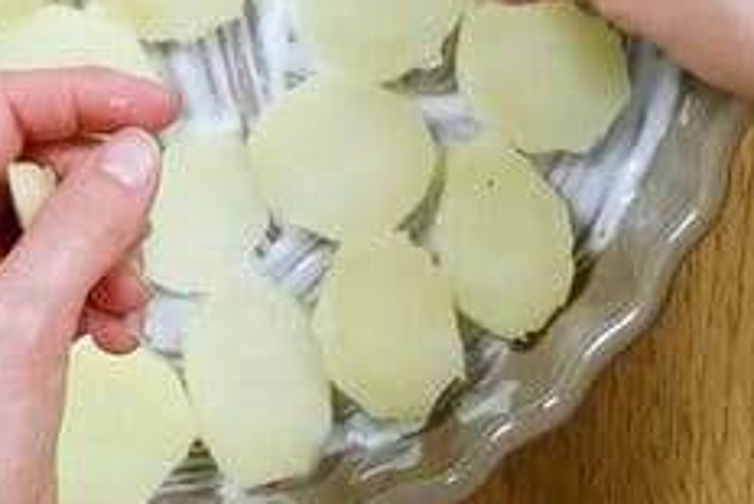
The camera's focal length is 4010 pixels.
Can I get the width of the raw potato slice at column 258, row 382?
33 millimeters, roughly.

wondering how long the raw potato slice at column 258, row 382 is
around 52 millimeters

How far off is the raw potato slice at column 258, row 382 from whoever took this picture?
I'd estimate 968 millimeters.

